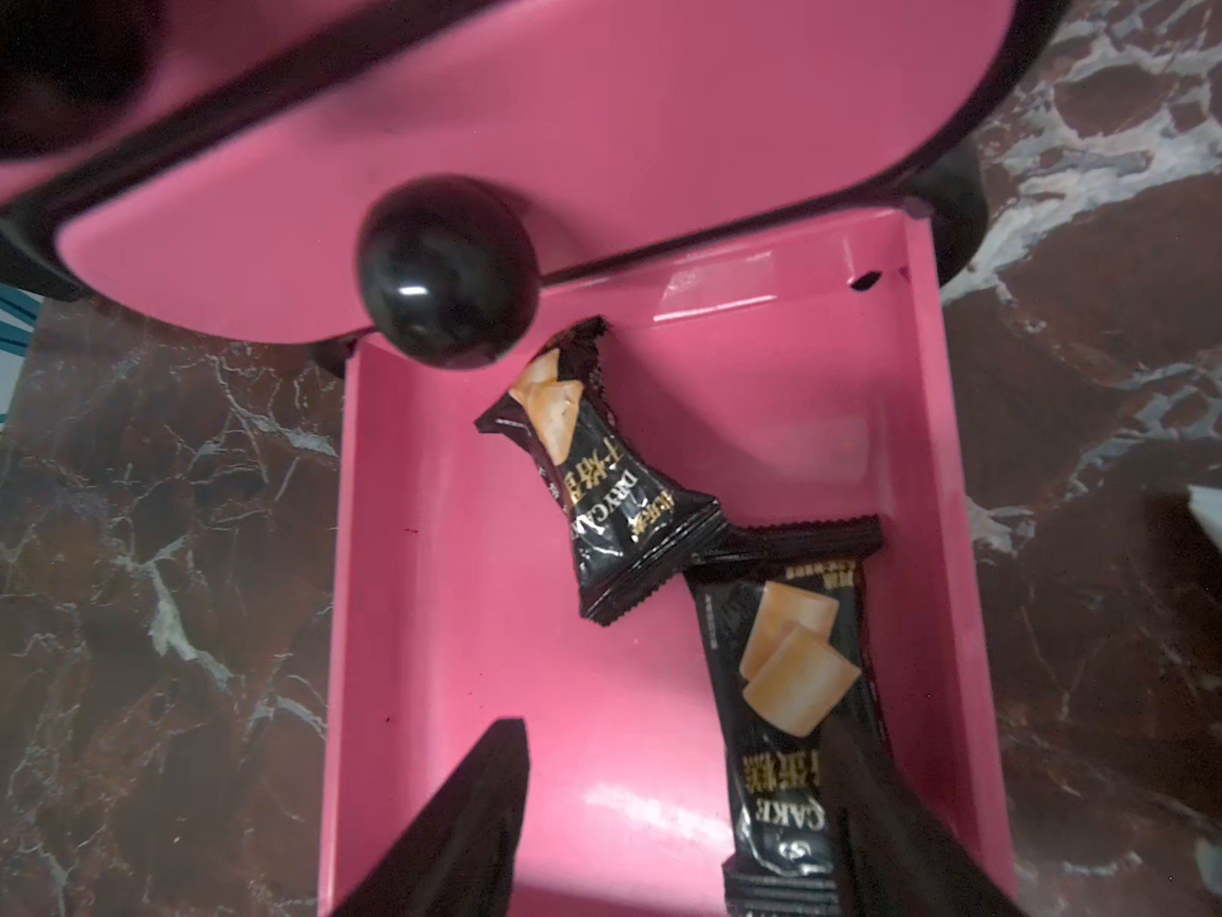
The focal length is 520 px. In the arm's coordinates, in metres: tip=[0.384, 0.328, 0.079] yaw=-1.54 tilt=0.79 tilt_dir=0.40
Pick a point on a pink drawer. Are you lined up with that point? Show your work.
Pink drawer: pixel (441, 555)
Going straight down, the gripper lands at: (723, 707)
Error right in the image ≈ -0.102 m
Error up in the image ≈ 0.038 m
Image right, in the arm's axes = (cos(yaw), sin(yaw)) = (cos(-1.54), sin(-1.54)) = (0.031, -1.000)
Image up, in the arm's axes = (-sin(yaw), cos(yaw)) = (1.000, 0.031)
Move = error right × image right + error up × image up = -0.102 × (0.031, -1.000) + 0.038 × (1.000, 0.031) = (0.035, 0.103) m
Target = tip + move = (0.384, 0.328) + (0.035, 0.103) = (0.419, 0.431) m
Distance to move = √(0.035² + 0.103²) = 0.109 m
Lined up (within 0.02 m)? 0.109 ≥ 0.02, so no
